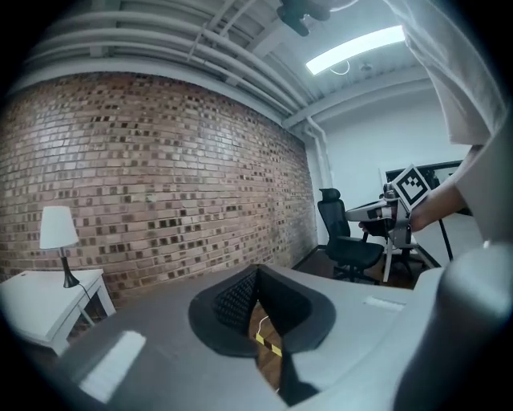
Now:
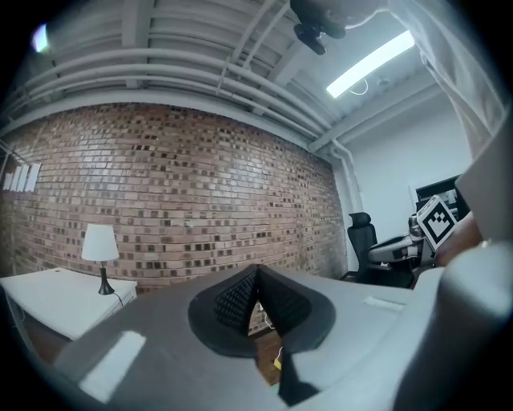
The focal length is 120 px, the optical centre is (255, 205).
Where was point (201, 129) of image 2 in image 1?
[167, 96]
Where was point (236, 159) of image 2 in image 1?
[203, 128]
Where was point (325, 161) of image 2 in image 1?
[298, 139]
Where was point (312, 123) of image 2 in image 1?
[288, 98]
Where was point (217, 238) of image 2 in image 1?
[183, 213]
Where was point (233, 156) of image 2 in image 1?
[201, 125]
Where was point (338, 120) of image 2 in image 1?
[315, 99]
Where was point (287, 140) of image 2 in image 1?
[260, 113]
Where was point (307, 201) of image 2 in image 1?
[278, 176]
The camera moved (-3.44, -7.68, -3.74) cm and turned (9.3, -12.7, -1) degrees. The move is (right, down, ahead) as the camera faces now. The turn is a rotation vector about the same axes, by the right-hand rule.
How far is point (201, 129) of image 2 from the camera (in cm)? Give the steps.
Match in image 1: (167, 96)
Lens distortion: too large to triangulate
Depth by eye ≈ 103.9 cm
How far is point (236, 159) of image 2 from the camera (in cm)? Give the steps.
Match in image 1: (203, 128)
Lens distortion: too large to triangulate
Depth by eye ≈ 116.3 cm
